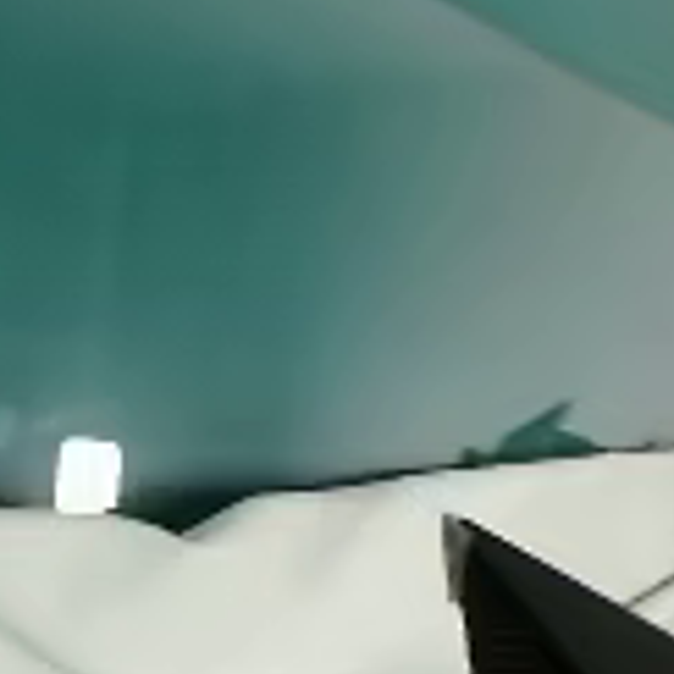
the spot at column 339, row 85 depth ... 46 centimeters
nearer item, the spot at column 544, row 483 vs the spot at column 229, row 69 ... The spot at column 229, row 69
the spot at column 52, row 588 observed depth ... 34 centimeters
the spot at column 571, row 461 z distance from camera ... 59 centimeters
